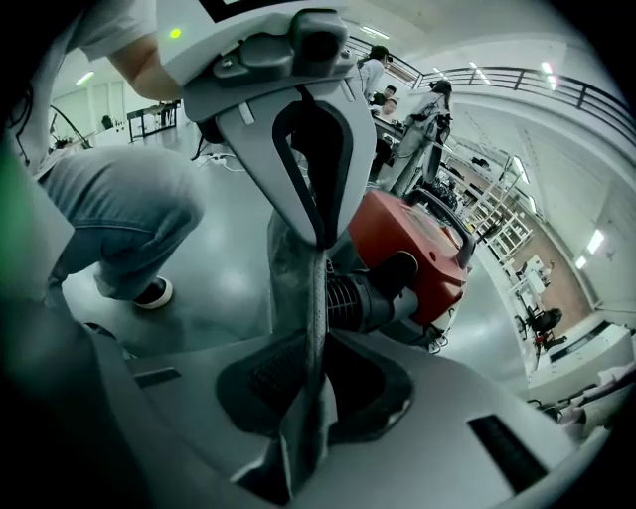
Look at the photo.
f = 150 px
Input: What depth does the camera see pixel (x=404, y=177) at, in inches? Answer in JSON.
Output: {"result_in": 62.1}
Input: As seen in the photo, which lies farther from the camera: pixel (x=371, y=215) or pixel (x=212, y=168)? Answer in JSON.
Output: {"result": "pixel (x=212, y=168)"}
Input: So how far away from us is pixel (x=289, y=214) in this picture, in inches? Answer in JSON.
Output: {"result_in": 3.4}
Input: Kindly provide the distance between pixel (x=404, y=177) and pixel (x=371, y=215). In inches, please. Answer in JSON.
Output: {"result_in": 76.0}
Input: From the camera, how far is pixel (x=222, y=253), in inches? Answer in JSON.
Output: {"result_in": 21.3}
